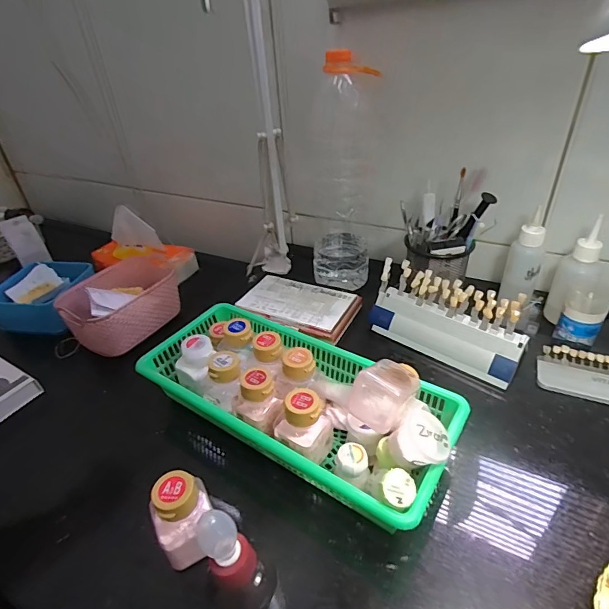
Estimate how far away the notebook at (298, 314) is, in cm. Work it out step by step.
Opposite edges: (254, 284), (351, 321)
Physical size ≈ 14.1 cm
Size in the image = sqrt((351 - 254)^2 + (321 - 284)^2) = 104 px
Focal length ≈ 410 px
Distance = focal length * physical size / size in the image = 410 * 14.1 / 104 = 55.6 cm
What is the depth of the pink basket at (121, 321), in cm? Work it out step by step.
Opposite edges: (73, 336), (175, 275)
Physical size ≈ 19.0 cm
Size in the image = sqrt((175 - 73)^2 + (336 - 275)^2) = 119 px
Distance = focal length * physical size / size in the image = 410 * 19.0 / 119 = 65.5 cm
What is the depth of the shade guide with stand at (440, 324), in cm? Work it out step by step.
Opposite edges: (375, 300), (526, 346)
Physical size ≈ 18.4 cm
Size in the image = sqrt((526 - 375)^2 + (346 - 300)^2) = 158 px
Distance = focal length * physical size / size in the image = 410 * 18.4 / 158 = 47.7 cm
